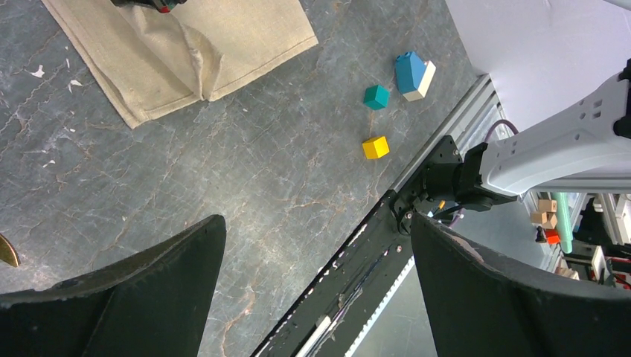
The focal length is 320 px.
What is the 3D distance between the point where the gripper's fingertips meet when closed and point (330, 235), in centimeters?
30.2

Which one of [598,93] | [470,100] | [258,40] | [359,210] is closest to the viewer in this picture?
[598,93]

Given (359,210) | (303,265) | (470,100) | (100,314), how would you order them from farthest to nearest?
(470,100) → (359,210) → (303,265) → (100,314)

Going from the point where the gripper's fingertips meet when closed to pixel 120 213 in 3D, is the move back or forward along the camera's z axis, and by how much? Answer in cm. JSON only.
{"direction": "forward", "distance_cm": 15.3}

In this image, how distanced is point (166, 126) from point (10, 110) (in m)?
0.116

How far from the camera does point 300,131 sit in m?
0.418

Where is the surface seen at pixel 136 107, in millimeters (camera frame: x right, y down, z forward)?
(-179, -70, 311)

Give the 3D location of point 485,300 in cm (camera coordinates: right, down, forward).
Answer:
(4.2, 3.1, 8.1)

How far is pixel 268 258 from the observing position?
392 millimetres

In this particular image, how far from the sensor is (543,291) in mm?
61

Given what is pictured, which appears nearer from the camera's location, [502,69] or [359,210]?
[359,210]

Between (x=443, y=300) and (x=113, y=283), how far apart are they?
97 mm

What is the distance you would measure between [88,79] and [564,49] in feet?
2.339

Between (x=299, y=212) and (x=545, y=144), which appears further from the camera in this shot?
(x=299, y=212)

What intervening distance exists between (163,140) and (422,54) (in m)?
0.450

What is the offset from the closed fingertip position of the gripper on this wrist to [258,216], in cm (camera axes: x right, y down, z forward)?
(-7.2, 2.6, 23.5)

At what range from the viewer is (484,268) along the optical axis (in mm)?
83

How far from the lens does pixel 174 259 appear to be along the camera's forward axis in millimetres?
96

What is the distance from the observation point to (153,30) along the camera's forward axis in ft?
0.980

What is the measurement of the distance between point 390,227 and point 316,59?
0.276 m

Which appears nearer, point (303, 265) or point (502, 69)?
point (303, 265)

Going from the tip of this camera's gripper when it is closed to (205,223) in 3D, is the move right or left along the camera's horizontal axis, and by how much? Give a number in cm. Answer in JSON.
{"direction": "left", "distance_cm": 4.3}

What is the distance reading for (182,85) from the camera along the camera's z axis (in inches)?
13.18

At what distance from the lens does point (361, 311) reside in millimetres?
472

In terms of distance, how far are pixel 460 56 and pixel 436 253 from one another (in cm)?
63.0

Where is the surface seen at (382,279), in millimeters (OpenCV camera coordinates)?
(95, 155, 497)

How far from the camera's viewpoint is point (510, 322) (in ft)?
0.230
